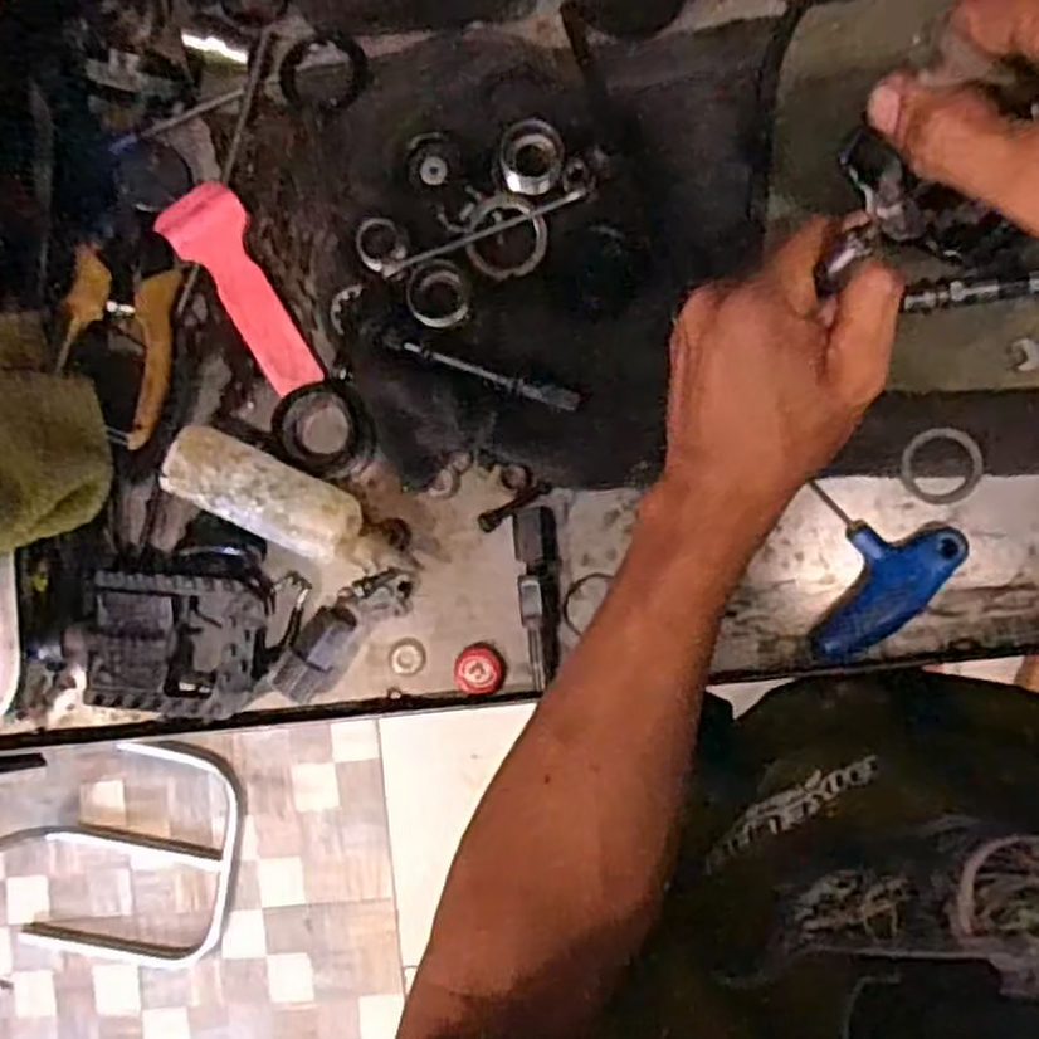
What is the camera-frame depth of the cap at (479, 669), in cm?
51.2
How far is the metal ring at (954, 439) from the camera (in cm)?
48.3
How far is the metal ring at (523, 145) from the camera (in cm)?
51.8
